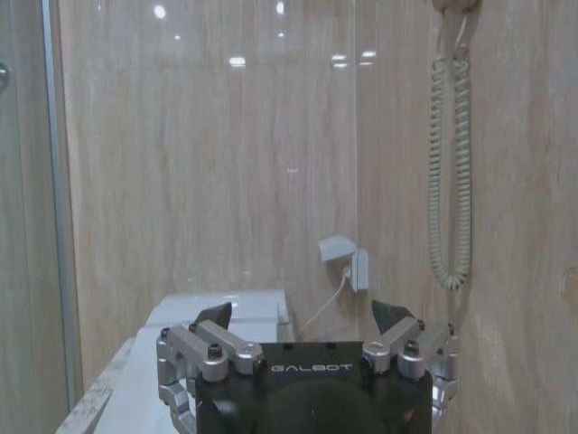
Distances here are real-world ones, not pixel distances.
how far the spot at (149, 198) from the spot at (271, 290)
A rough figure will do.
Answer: ~19 inches.
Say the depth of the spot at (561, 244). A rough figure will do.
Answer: ~11 inches.
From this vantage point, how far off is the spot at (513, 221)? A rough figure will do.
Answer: ~13 inches.
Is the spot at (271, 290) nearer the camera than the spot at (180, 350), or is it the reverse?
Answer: The spot at (180, 350).
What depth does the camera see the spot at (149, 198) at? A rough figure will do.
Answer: ~40 inches.
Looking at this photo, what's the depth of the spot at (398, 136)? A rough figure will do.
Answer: ~26 inches.
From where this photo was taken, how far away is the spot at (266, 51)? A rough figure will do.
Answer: ~39 inches.
